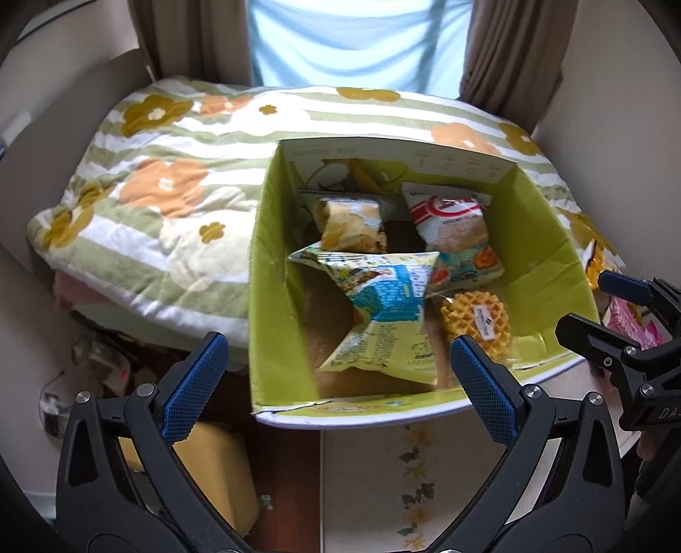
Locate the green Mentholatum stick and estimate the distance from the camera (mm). not found
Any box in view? yes
